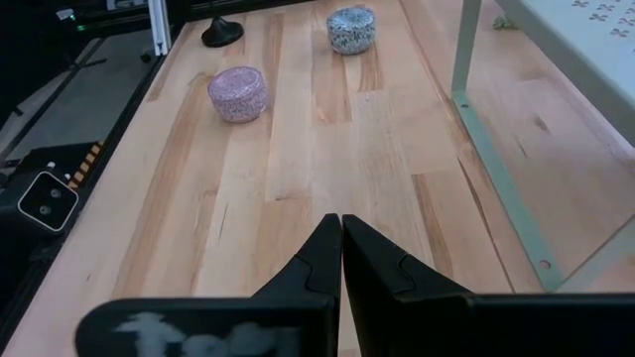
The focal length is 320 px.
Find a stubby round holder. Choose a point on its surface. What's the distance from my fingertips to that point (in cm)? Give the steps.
Where the fingertips would meet: pixel (348, 232), depth ≈ 10.9 cm
Stubby round holder: pixel (351, 20), depth ≈ 40.3 cm
Forward = object depth - fingertip depth = 40.3 - 10.9 = 29.4 cm
Right of the fingertips ≈ 3.3 cm
Down from the fingertips ≈ -21.5 cm
Straight-line distance = √(forward² + right² + down²) = √(29.4² + 3.3² + (-21.5)²) = 36.6 cm
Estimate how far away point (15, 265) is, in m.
0.282
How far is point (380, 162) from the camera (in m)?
0.298
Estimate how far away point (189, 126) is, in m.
0.378
